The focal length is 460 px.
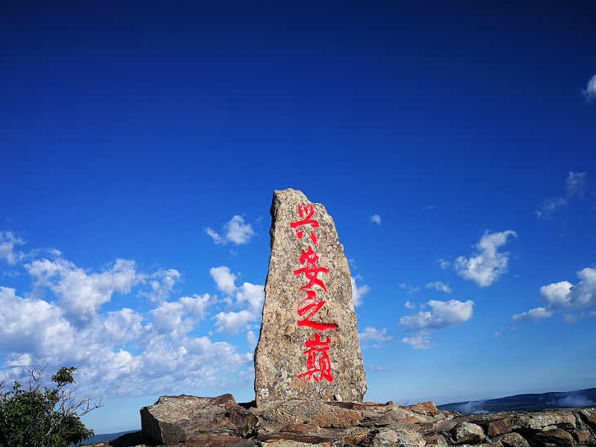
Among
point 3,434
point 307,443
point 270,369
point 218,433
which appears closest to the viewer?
point 307,443

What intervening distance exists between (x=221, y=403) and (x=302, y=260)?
3464 mm

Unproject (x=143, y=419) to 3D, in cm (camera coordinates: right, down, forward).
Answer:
(-299, 381, 894)

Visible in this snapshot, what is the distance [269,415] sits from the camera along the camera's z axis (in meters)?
8.04

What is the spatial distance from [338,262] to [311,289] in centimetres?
102

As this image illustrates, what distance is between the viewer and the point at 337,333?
33.8 feet

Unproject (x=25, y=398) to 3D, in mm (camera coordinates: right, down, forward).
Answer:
(-7262, 4665, 12299)

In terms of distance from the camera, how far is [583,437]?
7.27m

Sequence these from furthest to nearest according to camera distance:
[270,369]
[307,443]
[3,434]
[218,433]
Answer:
[3,434] → [270,369] → [218,433] → [307,443]

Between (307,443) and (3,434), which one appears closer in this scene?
(307,443)

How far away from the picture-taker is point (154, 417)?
8045 millimetres

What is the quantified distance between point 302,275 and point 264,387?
2506mm

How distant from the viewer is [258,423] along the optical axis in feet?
25.6

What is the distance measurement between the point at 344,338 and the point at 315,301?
1.08 meters

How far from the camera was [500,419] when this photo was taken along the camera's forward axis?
291 inches

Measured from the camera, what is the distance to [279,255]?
10323 mm

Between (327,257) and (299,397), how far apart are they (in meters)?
3.14

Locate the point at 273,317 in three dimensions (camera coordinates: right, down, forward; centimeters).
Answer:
(-53, 203, 985)

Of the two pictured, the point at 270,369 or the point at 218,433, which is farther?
the point at 270,369

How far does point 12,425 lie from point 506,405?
3365cm

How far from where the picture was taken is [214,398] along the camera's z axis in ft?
30.8

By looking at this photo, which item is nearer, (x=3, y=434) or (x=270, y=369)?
(x=270, y=369)

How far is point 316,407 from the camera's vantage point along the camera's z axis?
26.8 feet
